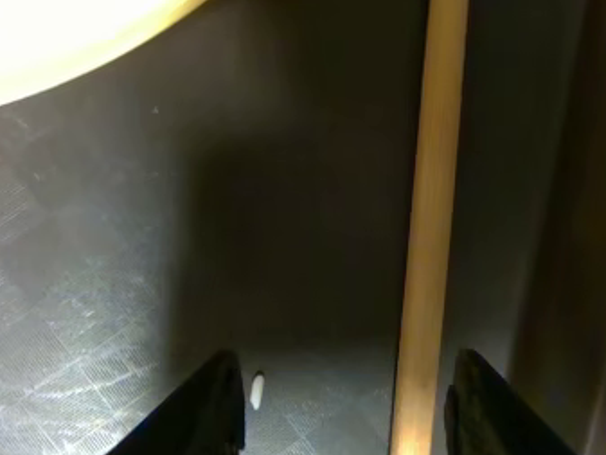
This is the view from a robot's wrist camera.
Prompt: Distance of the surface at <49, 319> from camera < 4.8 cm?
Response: No.

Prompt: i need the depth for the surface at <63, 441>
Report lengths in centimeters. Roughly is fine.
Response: Estimated at 12 cm.

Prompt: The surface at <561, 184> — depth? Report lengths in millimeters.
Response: It's about 114 mm away.

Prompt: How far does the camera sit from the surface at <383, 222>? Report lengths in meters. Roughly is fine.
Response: About 0.11 m from the camera.

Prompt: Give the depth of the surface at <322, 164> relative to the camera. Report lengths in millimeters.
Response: Roughly 111 mm.

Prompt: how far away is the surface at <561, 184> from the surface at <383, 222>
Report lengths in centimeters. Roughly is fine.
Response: I'd say 4 cm.

